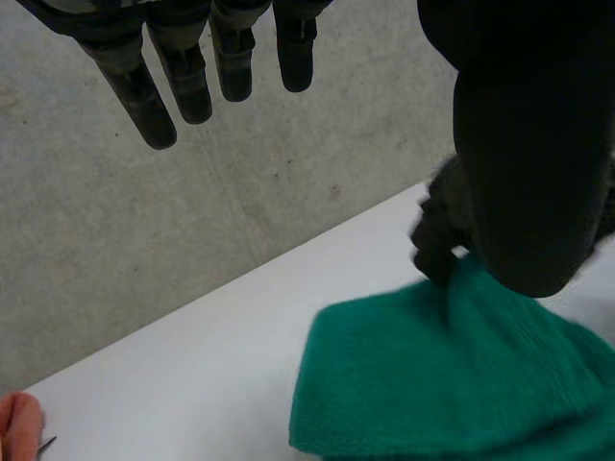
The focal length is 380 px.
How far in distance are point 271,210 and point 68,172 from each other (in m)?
0.351

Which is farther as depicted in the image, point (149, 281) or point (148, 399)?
point (149, 281)

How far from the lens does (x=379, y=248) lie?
2.040 ft

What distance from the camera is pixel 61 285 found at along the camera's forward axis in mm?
608

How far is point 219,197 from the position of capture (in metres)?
0.707

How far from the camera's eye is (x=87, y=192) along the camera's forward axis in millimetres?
608

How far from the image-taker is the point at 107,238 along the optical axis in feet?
2.064

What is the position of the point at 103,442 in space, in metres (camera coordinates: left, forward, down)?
(0.217, 0.395, 0.221)

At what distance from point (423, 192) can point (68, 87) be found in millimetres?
688

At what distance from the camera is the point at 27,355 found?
599 mm

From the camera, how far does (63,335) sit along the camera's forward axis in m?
0.618

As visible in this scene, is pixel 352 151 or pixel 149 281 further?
pixel 352 151

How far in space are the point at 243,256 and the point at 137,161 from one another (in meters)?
0.256

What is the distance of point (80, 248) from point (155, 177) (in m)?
0.167

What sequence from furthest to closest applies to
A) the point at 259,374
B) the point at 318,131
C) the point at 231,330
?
the point at 318,131 → the point at 231,330 → the point at 259,374

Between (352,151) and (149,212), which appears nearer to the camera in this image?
(149,212)

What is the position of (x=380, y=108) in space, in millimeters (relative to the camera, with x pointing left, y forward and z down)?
(-160, 841, -281)

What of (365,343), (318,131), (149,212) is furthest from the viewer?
(318,131)

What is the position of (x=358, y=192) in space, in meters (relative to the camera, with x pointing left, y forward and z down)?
(-0.113, 0.844, -0.092)

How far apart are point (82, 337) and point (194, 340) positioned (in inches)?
9.17

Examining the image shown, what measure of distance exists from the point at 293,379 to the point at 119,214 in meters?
0.433

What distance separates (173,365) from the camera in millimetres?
499

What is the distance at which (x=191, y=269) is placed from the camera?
0.699m
